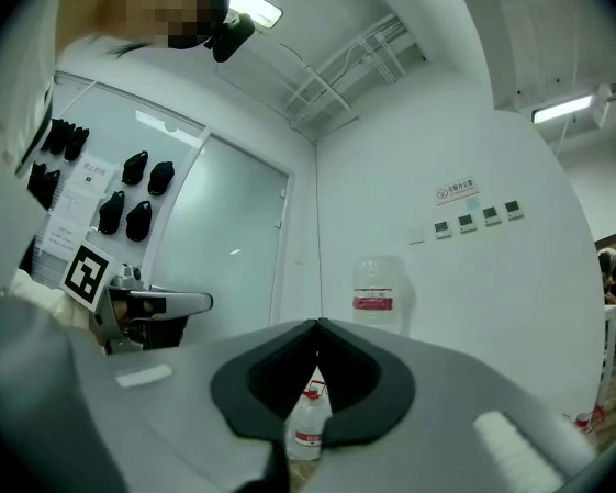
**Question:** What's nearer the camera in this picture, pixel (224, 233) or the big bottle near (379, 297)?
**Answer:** big bottle near (379, 297)

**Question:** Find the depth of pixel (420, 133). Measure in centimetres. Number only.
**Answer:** 96.5

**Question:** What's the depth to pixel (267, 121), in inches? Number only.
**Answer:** 66.7

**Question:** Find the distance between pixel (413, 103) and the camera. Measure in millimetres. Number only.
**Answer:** 1038

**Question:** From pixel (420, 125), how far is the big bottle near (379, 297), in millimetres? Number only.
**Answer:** 1354

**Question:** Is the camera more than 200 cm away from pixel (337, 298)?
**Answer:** no

